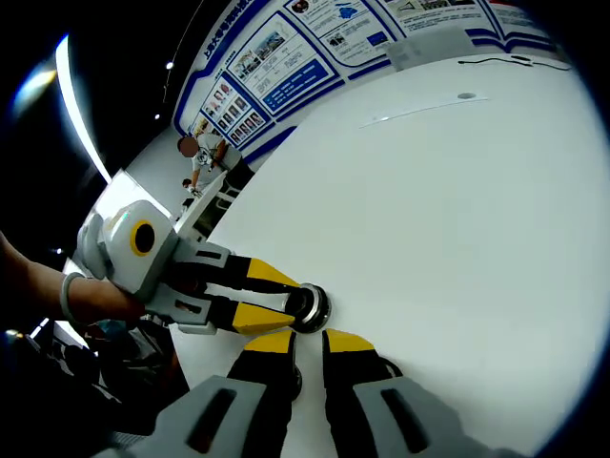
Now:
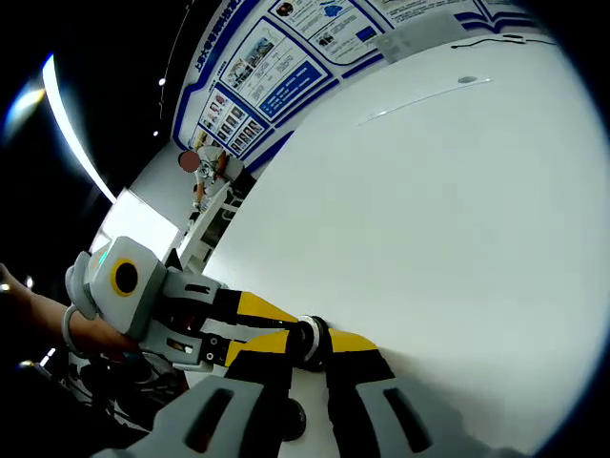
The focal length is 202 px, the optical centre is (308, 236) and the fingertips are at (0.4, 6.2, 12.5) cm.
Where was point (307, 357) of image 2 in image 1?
[306, 319]
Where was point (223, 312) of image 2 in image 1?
[233, 276]
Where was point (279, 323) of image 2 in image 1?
[284, 287]
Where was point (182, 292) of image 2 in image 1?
[193, 257]
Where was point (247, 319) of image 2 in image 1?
[255, 282]
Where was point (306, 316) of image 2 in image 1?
[308, 284]
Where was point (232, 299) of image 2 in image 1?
[242, 264]
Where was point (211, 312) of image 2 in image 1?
[220, 276]
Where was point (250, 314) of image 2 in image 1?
[258, 277]
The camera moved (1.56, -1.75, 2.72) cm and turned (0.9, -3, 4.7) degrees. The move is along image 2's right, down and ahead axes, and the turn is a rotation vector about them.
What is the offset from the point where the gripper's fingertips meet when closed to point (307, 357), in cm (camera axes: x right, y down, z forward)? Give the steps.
In image 1: (306, 319)
Lens distortion: too large to triangulate
Depth by eye ≈ 12.1 cm
Right of the camera ≈ -0.1 cm
Down from the camera ≈ 8.3 cm
From the fingertips = (right, down, depth) - fingertips = (-0.1, 8.3, 12.1) - (0.4, 6.2, 12.5) = (-0.5, 2.1, -0.4) cm
Would the fingertips close on that exact spot? no
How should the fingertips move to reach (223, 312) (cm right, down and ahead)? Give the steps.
In image 1: (233, 276)
Lens distortion: too large to triangulate
Depth by eye ≈ 13.8 cm
Right of the camera ≈ -6.6 cm
Down from the camera ≈ 5.9 cm
From the fingertips = (right, down, depth) - fingertips = (-6.6, 5.9, 13.8) - (0.4, 6.2, 12.5) = (-7.0, -0.3, 1.3) cm
Would the fingertips close on that exact spot? no
